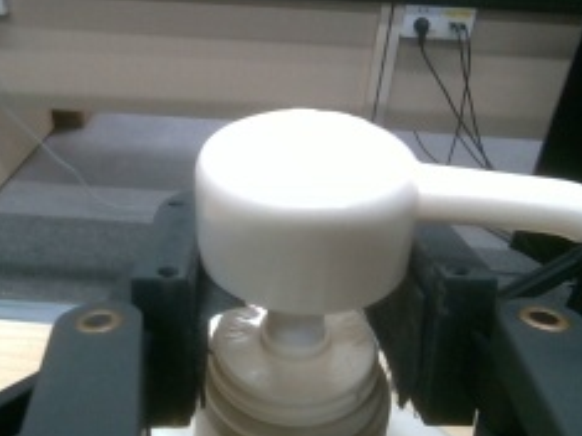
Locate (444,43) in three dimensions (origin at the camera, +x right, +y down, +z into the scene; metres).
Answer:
(0.382, -0.440, 1.375)

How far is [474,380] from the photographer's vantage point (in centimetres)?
7.5

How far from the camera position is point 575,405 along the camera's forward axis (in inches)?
2.17

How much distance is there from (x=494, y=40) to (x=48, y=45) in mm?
1153

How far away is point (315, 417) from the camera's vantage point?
0.07 m

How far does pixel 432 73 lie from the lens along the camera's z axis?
142.9 cm

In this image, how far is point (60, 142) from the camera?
1.99m

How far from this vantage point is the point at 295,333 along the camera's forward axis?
0.249 feet

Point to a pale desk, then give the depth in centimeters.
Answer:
[127,35], 135.3 centimeters

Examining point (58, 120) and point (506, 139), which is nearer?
point (506, 139)

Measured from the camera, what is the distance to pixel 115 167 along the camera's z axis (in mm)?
1876

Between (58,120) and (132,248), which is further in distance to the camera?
(58,120)

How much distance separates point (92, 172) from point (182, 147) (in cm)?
36.5

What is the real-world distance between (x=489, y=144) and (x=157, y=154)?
3.721ft

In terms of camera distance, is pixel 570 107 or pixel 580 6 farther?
pixel 570 107

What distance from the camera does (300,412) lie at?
0.242 feet

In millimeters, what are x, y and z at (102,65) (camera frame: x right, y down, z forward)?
(-508, -411, 1395)

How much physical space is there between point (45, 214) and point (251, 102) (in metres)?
0.73
